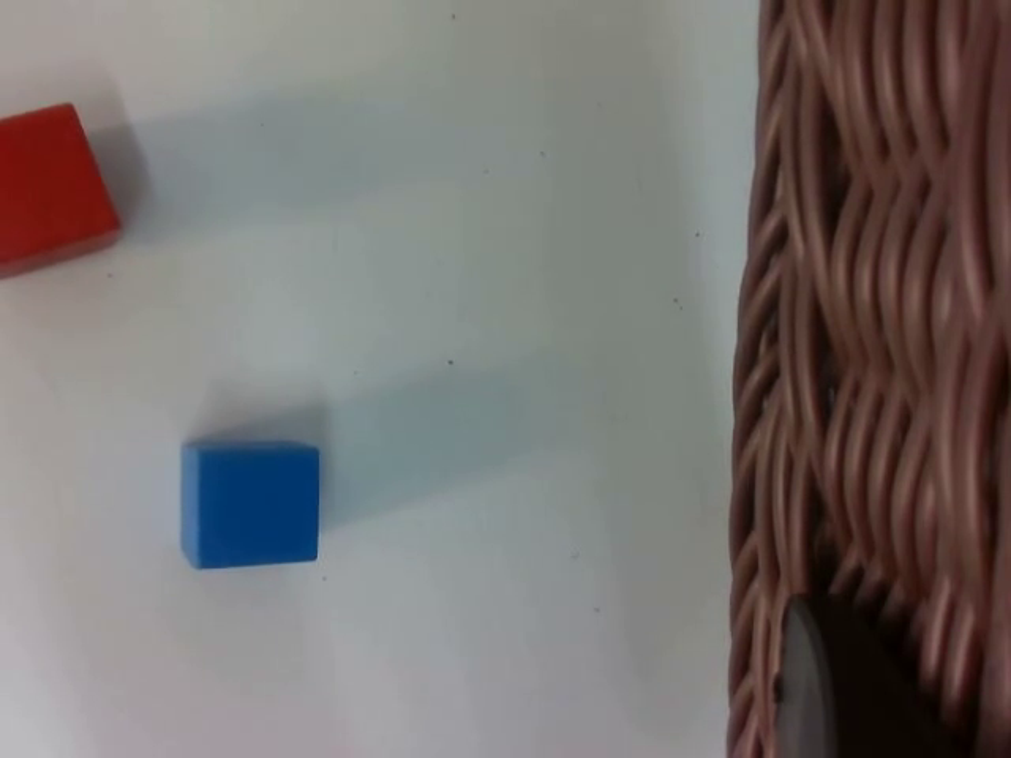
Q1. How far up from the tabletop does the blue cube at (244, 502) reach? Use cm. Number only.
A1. 2.8

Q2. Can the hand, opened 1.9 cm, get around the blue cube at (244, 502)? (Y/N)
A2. N

